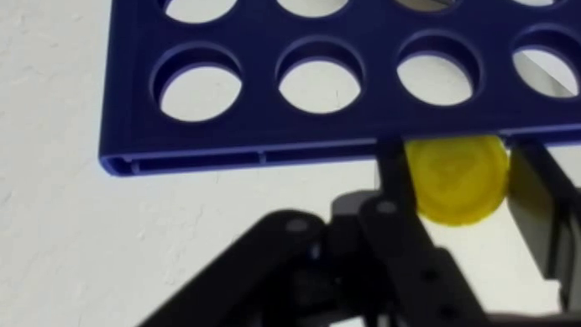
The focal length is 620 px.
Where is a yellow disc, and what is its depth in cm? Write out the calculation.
Position in the image: (457, 181)
Edges: (456, 137), (461, 226)
Apparent span = sqrt((461 - 456)^2 + (226 - 137)^2) = 89 px
Physical span: about 2.4 cm
Depth = focal length * physical span / apparent span = 620 * 2.4 / 89 = 16.7 cm
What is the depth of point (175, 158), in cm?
16.9
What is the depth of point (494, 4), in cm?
18.2
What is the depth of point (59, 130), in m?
0.27
